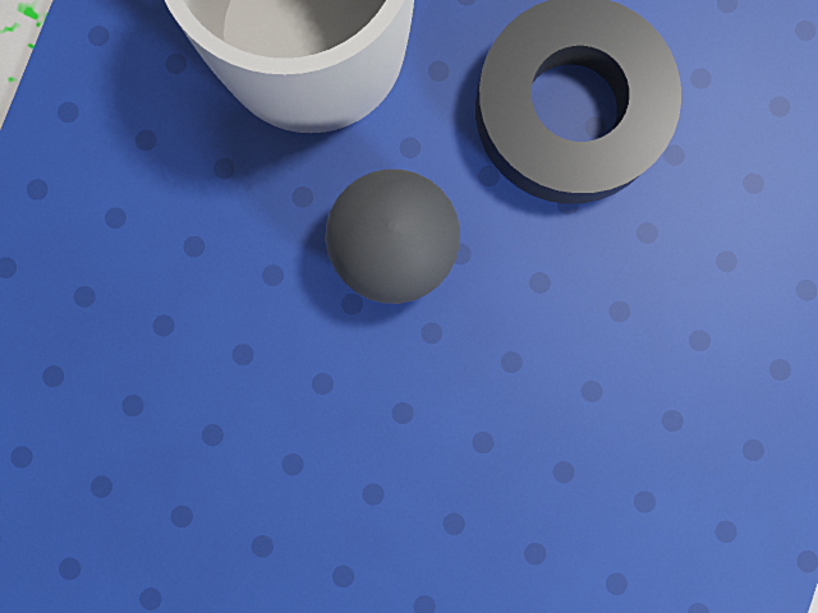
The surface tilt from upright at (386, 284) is 37 deg.
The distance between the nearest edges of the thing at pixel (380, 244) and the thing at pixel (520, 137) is 2 cm.
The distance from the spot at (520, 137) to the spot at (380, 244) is 6 cm.
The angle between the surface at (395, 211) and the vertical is 79 deg.
